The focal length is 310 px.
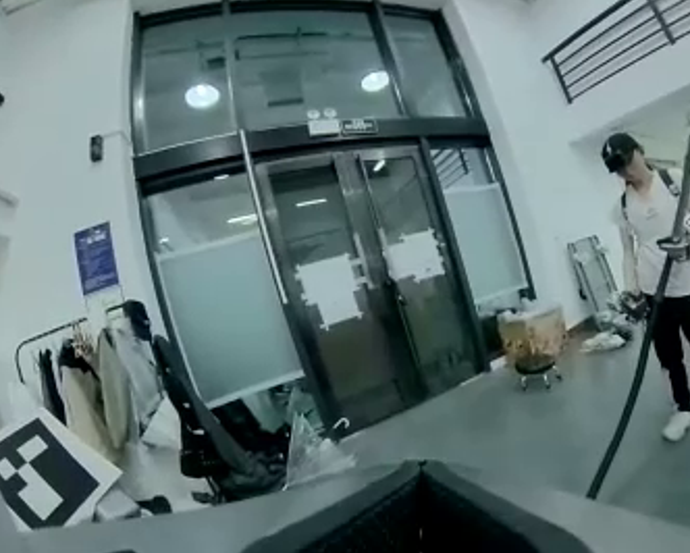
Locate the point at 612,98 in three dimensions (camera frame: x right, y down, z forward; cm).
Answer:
(286.6, -214.7, 251.3)

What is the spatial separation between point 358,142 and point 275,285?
1.486 metres

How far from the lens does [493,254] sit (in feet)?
9.977

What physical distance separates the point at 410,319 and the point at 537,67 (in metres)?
3.623

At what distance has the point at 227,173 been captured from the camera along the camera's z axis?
2654 millimetres

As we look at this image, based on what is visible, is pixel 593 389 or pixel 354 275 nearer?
pixel 593 389

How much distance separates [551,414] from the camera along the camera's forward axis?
1649mm

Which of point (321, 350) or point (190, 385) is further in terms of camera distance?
point (321, 350)

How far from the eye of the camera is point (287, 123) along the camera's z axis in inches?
106.81

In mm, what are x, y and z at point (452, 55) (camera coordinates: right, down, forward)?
(1154, -2724, 3271)

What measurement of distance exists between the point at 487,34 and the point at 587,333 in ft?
12.388

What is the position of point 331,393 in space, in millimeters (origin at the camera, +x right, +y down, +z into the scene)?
(-136, 978, 2558)

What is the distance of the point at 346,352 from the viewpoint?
2.629 metres

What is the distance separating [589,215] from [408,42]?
9.821 feet

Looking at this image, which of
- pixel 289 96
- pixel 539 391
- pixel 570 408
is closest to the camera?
pixel 570 408

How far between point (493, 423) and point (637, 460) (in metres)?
1.002

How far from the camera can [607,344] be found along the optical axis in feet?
7.157

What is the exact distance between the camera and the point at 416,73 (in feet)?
10.419

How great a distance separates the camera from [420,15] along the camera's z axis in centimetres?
332.2

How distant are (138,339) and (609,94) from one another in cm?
493.6

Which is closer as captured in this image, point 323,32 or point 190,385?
point 190,385

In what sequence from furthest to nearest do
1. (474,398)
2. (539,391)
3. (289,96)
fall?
(289,96), (474,398), (539,391)

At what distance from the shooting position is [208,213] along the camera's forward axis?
102.50 inches
